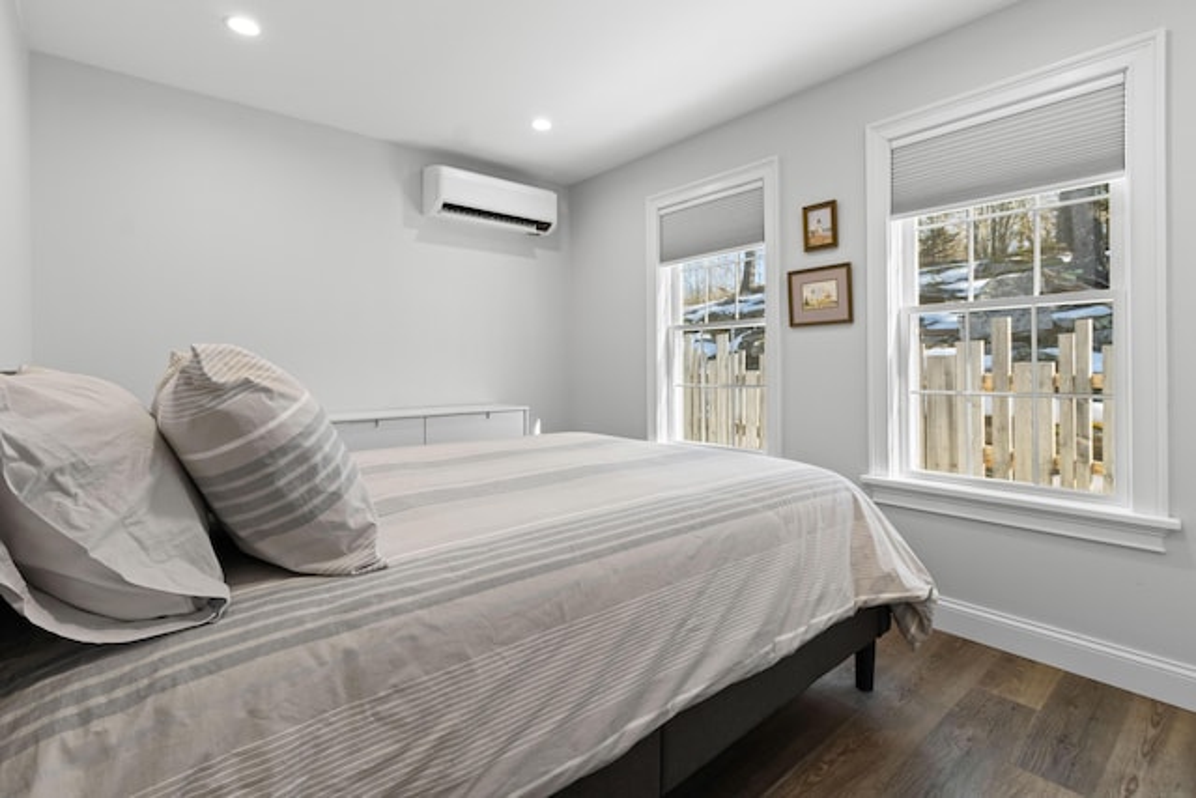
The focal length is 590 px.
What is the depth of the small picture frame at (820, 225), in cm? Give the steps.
Edge pixels: (820, 202), (820, 250)
Physical size: about 25.1 cm
Size in pixels = 250 - 202 = 48 px
Distance = focal length * physical size / size in pixels = 590 * 25.1 / 48 = 308.5 cm
